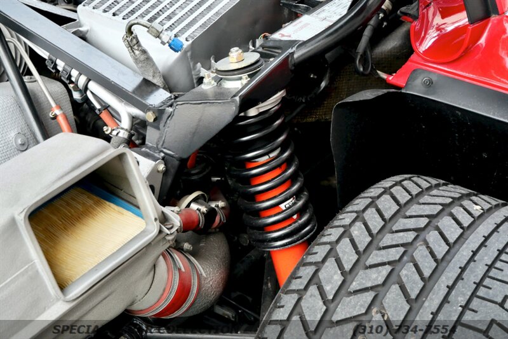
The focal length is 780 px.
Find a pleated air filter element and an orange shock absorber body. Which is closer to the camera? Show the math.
Pleated air filter element: pixel (83, 229), depth ~ 104.6 cm
Orange shock absorber body: pixel (287, 253), depth ~ 130.3 cm
Comparison: 104.6 < 130.3
Closer: pleated air filter element
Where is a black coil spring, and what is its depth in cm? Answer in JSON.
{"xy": [260, 147], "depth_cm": 126.1}
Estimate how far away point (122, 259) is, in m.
0.998
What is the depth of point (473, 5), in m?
1.116
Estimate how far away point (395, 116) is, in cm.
125.0
